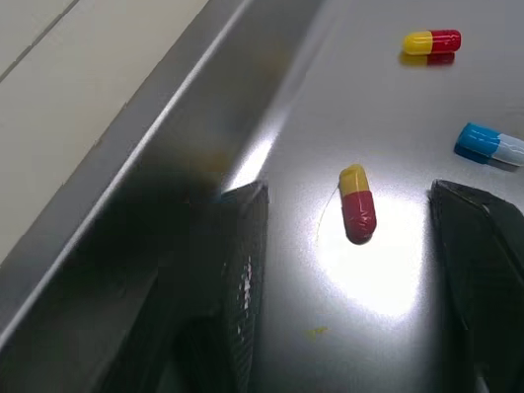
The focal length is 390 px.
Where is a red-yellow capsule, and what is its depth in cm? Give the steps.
Pixel: (358, 207)
Edges: (351, 166), (363, 242)
Size in the image = sqrt((363 - 351)^2 + (242 - 166)^2) = 77 px
Physical size: about 2.0 cm
Depth = focal length * physical size / size in the image = 390 * 2.0 / 77 = 10.1 cm
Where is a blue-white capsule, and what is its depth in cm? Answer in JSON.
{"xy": [477, 138], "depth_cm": 10.4}
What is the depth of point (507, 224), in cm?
7.7
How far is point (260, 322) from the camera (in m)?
0.089
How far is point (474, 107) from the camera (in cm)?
11.8
